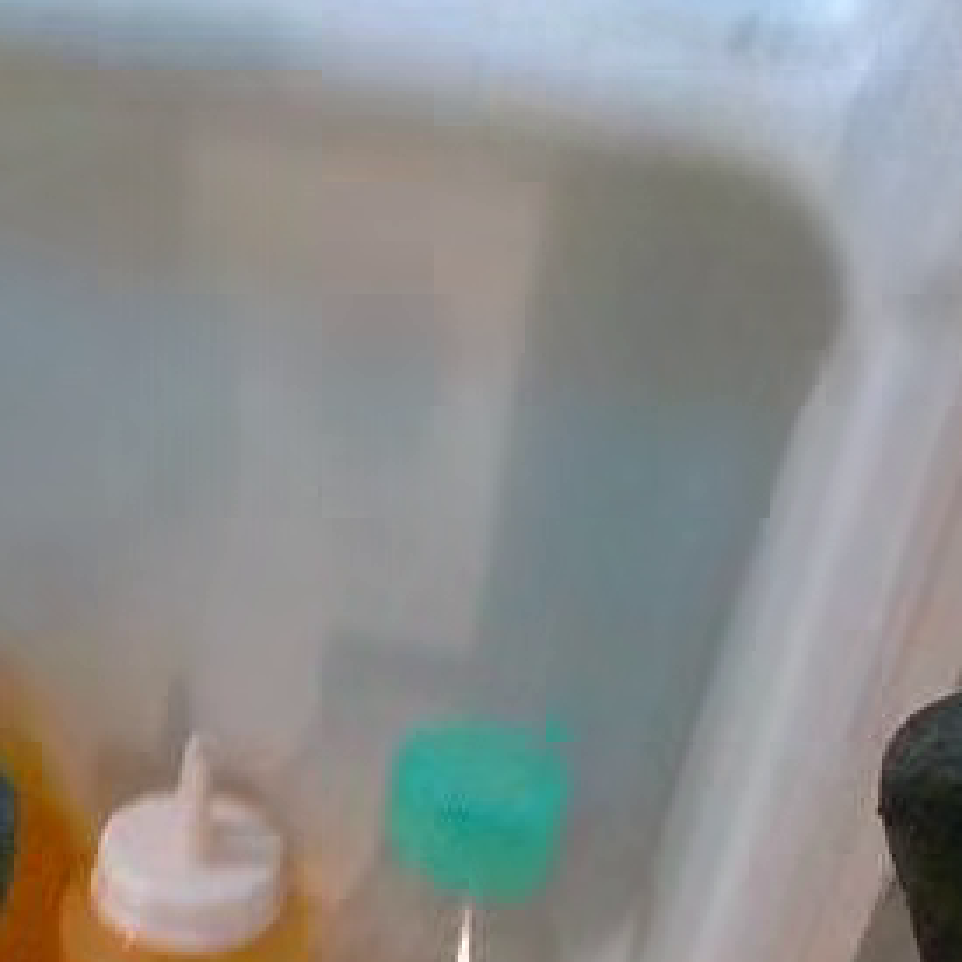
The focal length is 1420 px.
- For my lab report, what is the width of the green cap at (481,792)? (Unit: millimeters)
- 31 millimeters
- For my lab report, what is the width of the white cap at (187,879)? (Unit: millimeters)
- 36 millimeters
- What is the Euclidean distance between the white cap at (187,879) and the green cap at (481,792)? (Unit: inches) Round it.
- 3 inches
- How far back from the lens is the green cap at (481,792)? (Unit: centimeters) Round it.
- 25 centimeters
